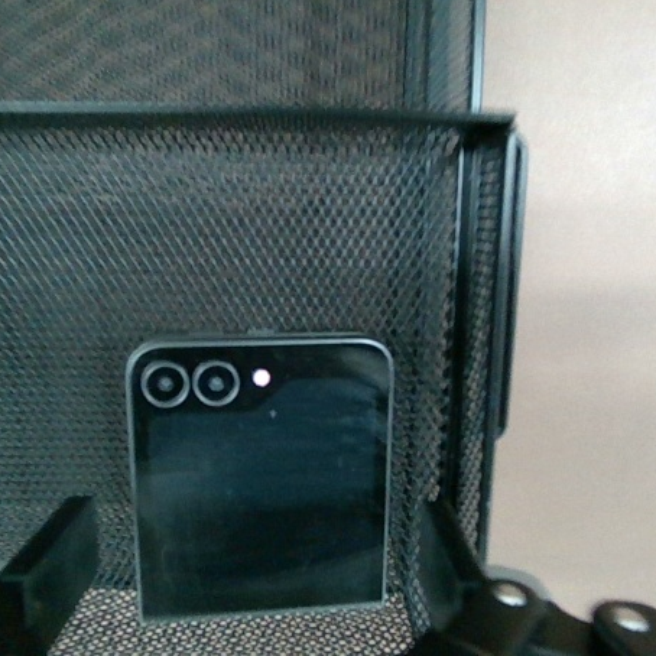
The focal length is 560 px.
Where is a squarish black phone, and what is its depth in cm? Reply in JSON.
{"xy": [262, 477], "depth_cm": 18.1}
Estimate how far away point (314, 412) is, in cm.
17.7
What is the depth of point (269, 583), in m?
0.189
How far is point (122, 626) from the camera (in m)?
0.235
